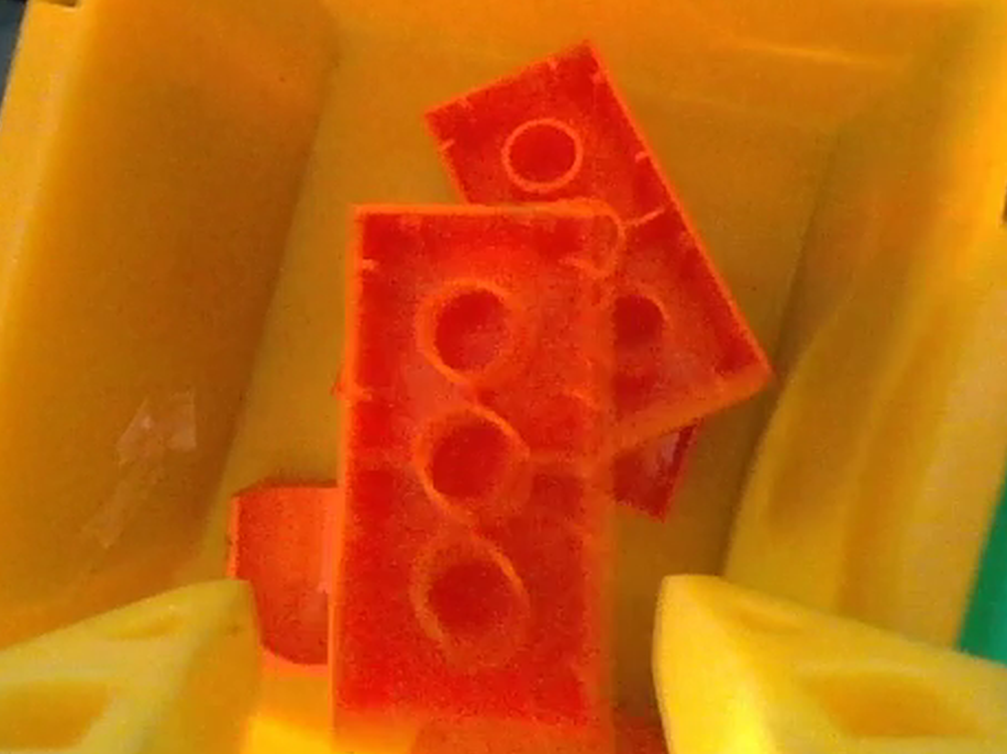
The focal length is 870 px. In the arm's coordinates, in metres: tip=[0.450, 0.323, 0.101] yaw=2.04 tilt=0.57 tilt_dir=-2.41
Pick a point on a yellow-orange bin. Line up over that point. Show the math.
Yellow-orange bin: pixel (163, 95)
Going straight down, the gripper lands at: (467, 600)
Offset right in the picture ≈ -0.043 m
Offset up in the picture ≈ 0.066 m
Picture right, in the arm's axes = (cos(yaw), sin(yaw)) = (cos(2.04), sin(2.04)) = (-0.452, 0.892)
Picture up, in the arm's axes = (-sin(yaw), cos(yaw)) = (-0.892, -0.452)
Move = offset right · picture right + offset up · picture up = -0.043 · (-0.452, 0.892) + 0.066 · (-0.892, -0.452) = (-0.039, -0.068) m
Goal = tip + move = (0.450, 0.323) + (-0.039, -0.068) = (0.411, 0.255) m
Length of the move = √((-0.039)² + (-0.068)²) = 0.078 m
Lined up before moving (within 0.02 m)? 0.078 ≥ 0.02, so no
